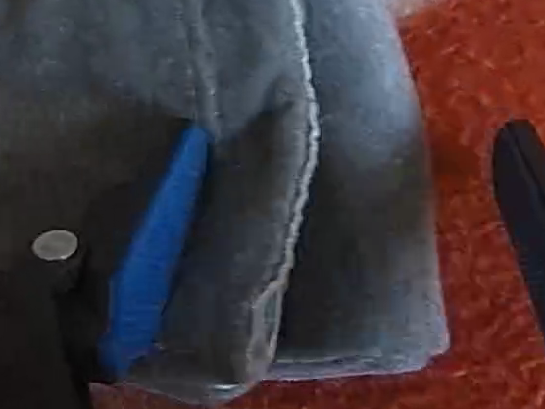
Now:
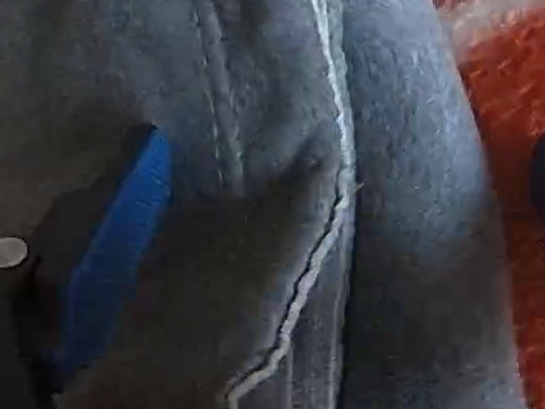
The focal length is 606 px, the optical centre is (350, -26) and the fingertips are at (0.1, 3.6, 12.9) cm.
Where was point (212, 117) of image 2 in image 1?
[187, 58]
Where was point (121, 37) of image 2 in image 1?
out of view
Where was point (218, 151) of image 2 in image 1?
[192, 89]
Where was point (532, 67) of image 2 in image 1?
[458, 32]
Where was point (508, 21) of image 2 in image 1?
out of view
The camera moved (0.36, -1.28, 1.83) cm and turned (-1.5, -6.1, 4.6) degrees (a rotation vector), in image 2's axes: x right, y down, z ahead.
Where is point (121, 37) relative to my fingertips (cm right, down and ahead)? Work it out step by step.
In image 1: out of view, so can't triangulate
Estimated depth ≈ 12.8 cm
Right of the camera ≈ -5.1 cm
Down from the camera ≈ 1.4 cm
Offset = (right, down, depth) - fingertips = (-5.1, 1.4, 12.8) - (0.1, 3.6, 12.9) = (-5.2, -2.2, -0.1) cm
If I closed now, would that point be between the fingertips? no
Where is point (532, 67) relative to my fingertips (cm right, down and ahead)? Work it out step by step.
In image 1: (458, 32)
Lens distortion: small
Without the rotation = (458, 32) rotated by (1.5, 6.1, -4.6) degrees = (530, 6)
Parallax in y = 6 - 67 = -61 px
Pixels from centre = 6 - (-26) = 32 px
Depth = (focal length · move down - pixels from centre · move ahead) / parallax = (606 · (-1.28) - 32 · 1.83) / (-61) = (-775.68 - 58.56) / (-61) = -834.24 / (-61) = 13.7 cm
Right of the camera ≈ 4.3 cm
Down from the camera ≈ 2.2 cm
Offset = (right, down, depth) - fingertips = (4.3, 2.2, 13.7) - (0.1, 3.6, 12.9) = (4.2, -1.4, 0.8) cm
If I closed now, would that point be between the fingertips? maybe
